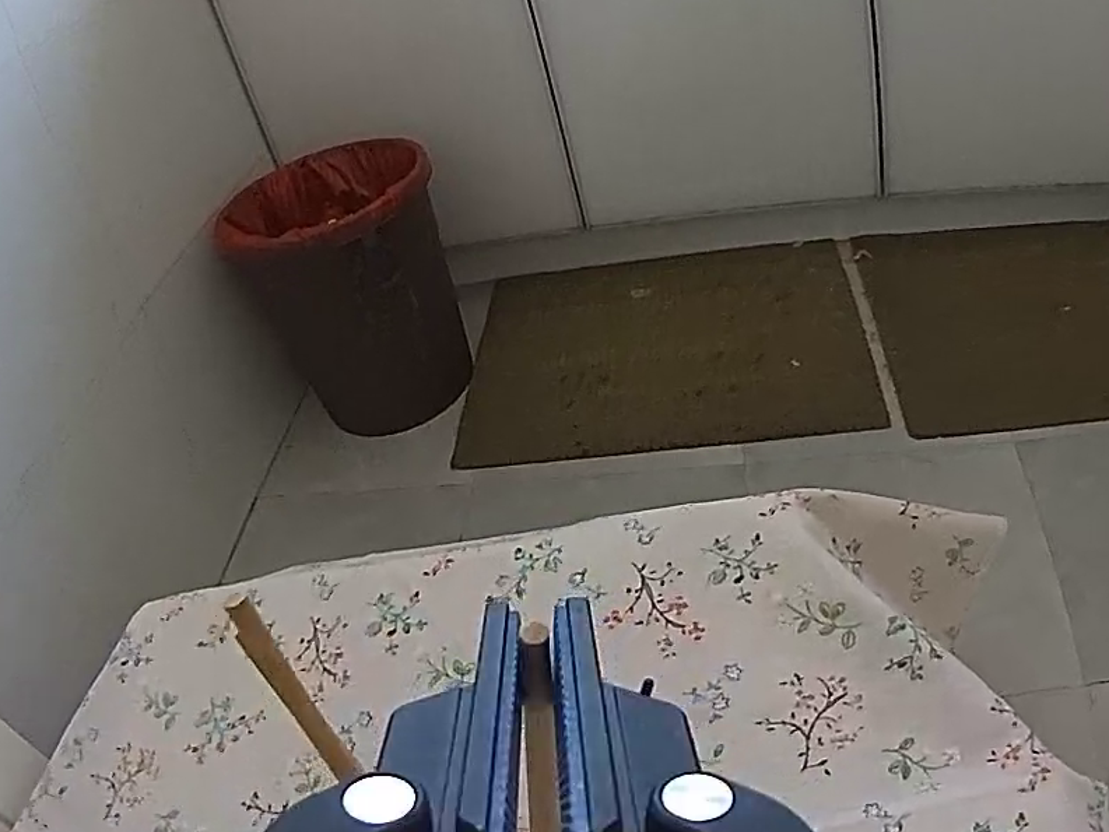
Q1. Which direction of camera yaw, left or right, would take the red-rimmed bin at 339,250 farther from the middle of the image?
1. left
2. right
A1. 2

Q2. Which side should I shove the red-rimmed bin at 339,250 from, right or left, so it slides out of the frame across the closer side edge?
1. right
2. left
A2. 1

